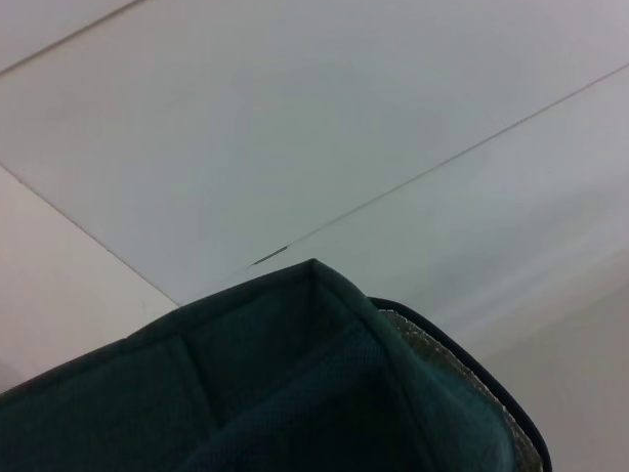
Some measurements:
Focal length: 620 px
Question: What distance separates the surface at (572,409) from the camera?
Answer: 158.1 cm

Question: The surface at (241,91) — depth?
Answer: 48.3 cm

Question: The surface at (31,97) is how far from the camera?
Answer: 41.5 cm

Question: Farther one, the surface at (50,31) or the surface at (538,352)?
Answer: the surface at (538,352)

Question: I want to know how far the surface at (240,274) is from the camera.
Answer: 70.7 cm

